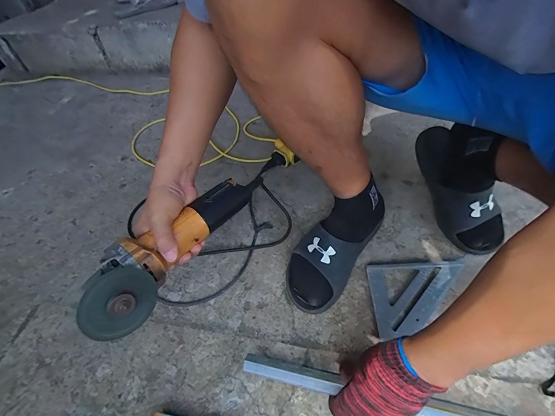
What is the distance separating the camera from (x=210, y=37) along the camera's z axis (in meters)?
0.407

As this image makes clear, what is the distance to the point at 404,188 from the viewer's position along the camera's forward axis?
68.7 centimetres

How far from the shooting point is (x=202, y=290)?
1.878 ft

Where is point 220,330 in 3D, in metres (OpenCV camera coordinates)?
(-0.100, 0.214, 0.523)

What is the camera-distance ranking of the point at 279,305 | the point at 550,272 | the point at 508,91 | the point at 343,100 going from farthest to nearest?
the point at 279,305
the point at 508,91
the point at 343,100
the point at 550,272

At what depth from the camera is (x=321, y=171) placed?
0.443m

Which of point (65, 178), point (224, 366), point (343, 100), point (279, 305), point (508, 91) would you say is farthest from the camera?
point (65, 178)

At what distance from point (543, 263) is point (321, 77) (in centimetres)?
24.6

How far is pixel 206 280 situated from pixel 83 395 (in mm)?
252

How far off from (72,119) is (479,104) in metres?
1.161

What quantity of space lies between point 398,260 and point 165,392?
1.511 ft

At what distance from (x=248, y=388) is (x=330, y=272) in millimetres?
222

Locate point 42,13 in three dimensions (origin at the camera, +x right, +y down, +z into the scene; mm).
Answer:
(-1067, -884, 1349)

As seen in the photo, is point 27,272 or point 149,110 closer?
point 27,272

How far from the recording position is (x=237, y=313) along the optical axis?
0.540 metres

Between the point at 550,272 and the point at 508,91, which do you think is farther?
the point at 508,91

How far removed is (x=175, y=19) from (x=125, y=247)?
0.994 m

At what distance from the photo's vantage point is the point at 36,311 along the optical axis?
568 millimetres

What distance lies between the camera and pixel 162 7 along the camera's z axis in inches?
43.14

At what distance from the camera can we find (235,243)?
637 mm

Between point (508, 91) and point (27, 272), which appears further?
point (27, 272)

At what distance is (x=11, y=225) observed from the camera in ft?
2.330

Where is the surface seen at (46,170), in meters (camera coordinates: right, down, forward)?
(-0.644, -0.104, 0.835)
